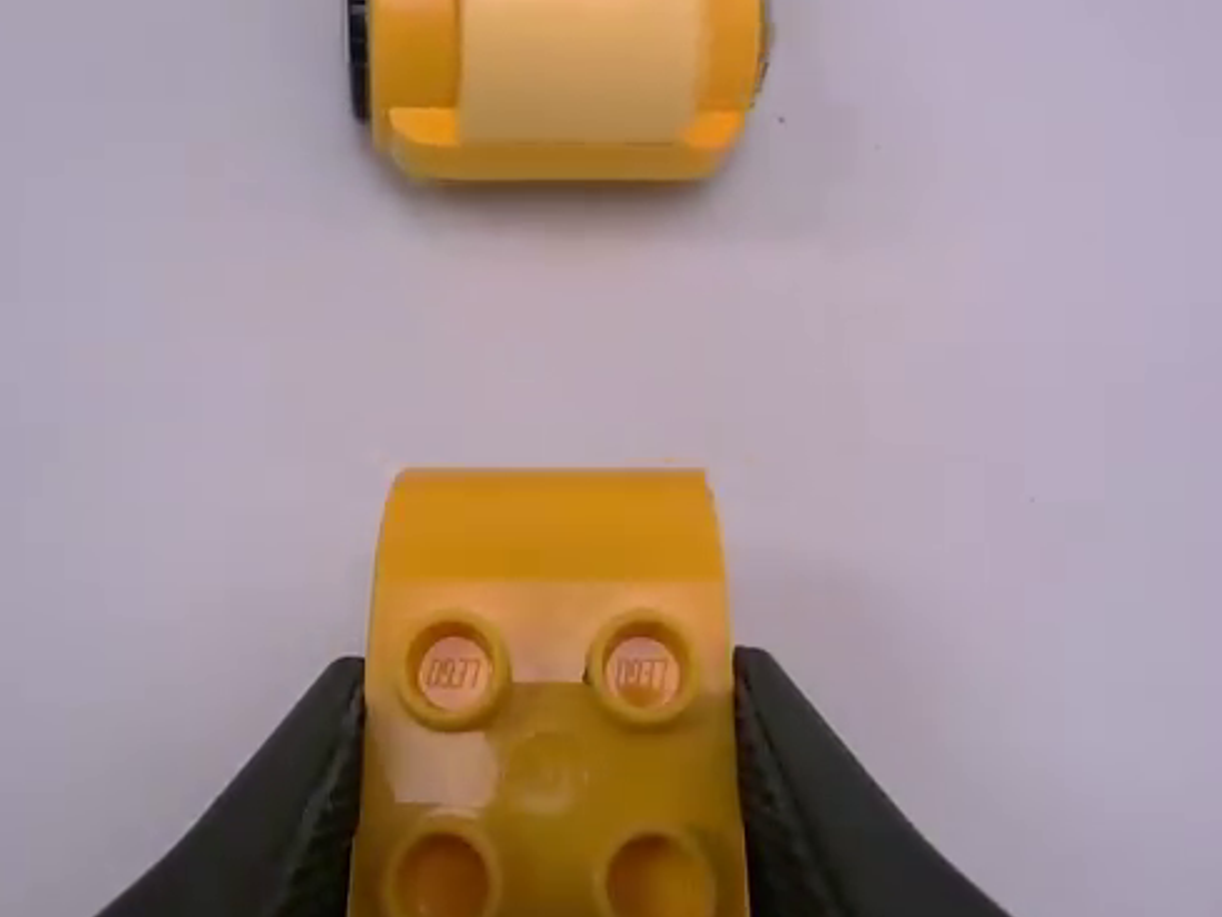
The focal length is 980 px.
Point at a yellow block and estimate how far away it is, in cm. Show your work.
Position in the image: (548, 773)
Edge pixels: (368, 707), (730, 707)
Size in pixels = 730 - 368 = 362 px
Real size ≈ 3.0 cm
Distance = focal length × real size / size in pixels = 980 × 3.0 / 362 = 8.1 cm
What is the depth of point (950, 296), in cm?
15.9
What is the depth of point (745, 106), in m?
0.14
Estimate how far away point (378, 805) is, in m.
0.08
